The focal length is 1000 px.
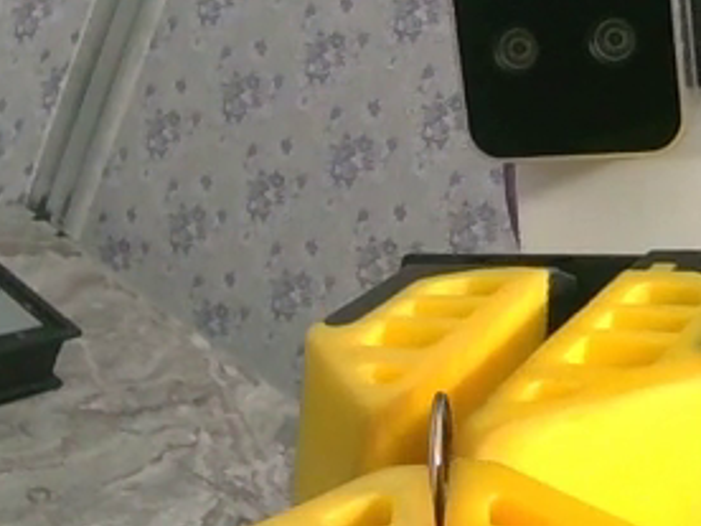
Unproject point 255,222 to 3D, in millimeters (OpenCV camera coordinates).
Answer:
(-81, -36, 865)

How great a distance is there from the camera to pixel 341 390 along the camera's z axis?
0.117 metres

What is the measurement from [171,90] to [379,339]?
77.8cm

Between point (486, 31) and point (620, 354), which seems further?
point (486, 31)

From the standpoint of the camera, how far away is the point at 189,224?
896mm

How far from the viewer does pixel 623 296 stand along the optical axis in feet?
0.465

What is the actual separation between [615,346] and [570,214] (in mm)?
72

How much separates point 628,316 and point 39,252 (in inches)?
29.08

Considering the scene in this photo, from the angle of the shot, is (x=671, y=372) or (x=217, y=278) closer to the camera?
(x=671, y=372)

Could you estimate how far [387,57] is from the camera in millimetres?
786

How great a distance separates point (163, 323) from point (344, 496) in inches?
28.60

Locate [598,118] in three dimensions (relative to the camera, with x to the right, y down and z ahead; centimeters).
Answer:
(4.5, -2.6, 17.8)

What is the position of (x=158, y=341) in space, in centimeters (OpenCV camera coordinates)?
(-14.2, 5.7, 77.0)

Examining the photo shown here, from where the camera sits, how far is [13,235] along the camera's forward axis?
82.8 cm

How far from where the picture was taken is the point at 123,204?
92.7cm

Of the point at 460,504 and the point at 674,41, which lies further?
the point at 674,41

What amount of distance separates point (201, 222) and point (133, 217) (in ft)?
0.245

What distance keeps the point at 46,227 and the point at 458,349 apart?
0.820 meters

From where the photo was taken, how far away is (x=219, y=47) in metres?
0.853

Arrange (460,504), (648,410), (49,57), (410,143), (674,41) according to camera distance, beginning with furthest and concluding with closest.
(49,57), (410,143), (674,41), (648,410), (460,504)

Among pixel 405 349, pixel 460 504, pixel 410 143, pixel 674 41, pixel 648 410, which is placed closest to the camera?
pixel 460 504

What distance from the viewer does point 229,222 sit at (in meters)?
0.877

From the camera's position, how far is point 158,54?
2.897 feet
